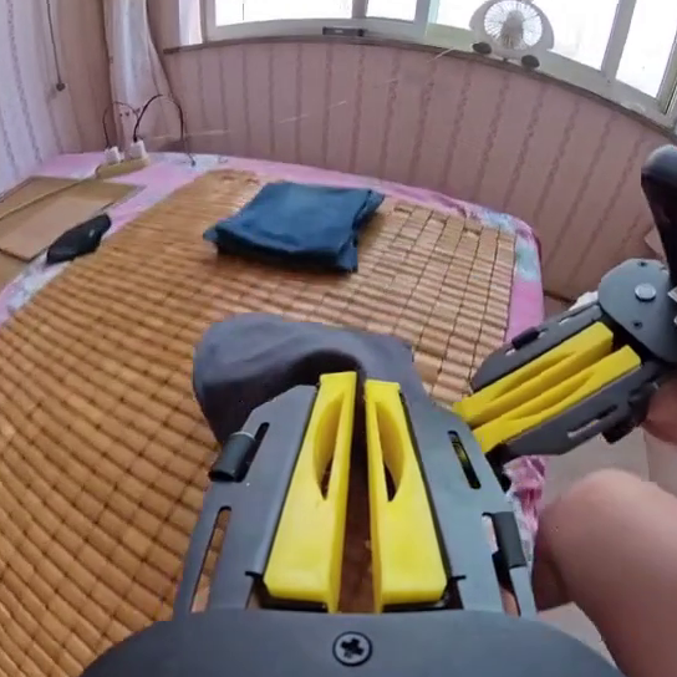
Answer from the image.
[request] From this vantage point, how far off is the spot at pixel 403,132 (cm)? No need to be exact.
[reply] 122 cm.
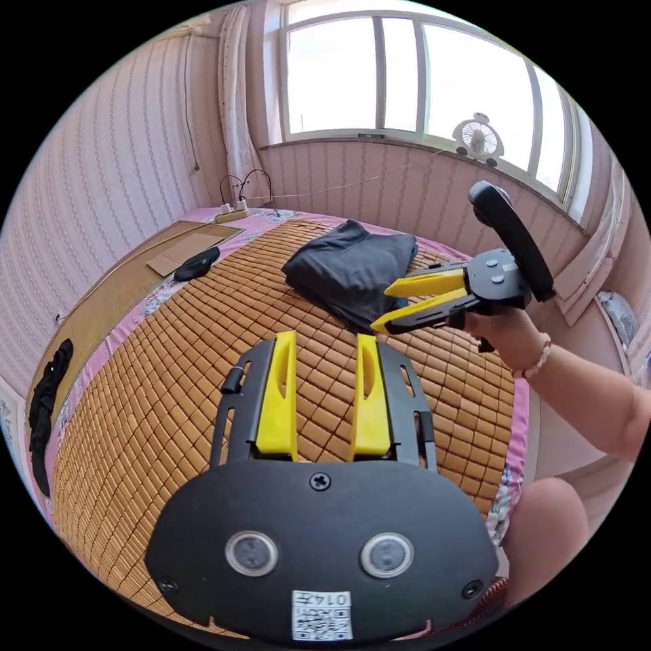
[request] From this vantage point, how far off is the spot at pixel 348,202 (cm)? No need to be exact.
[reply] 111 cm.
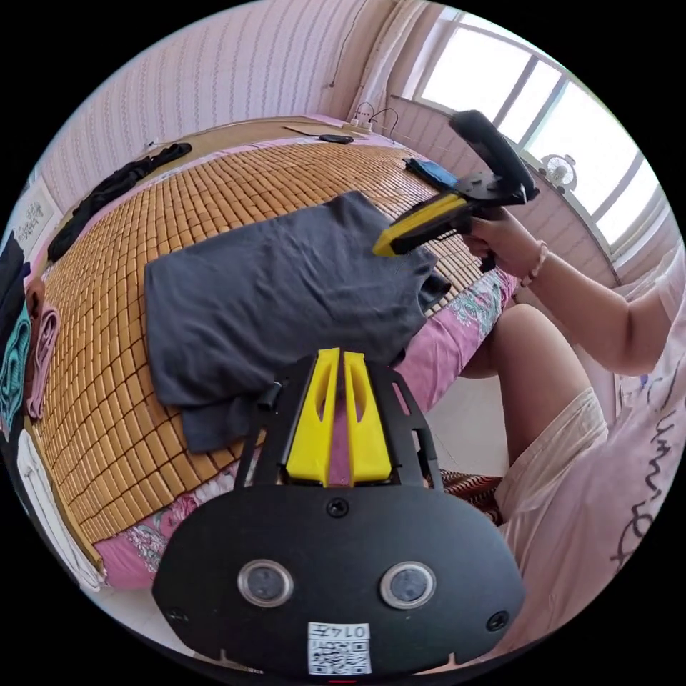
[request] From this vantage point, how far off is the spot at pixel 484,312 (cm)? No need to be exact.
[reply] 35 cm.
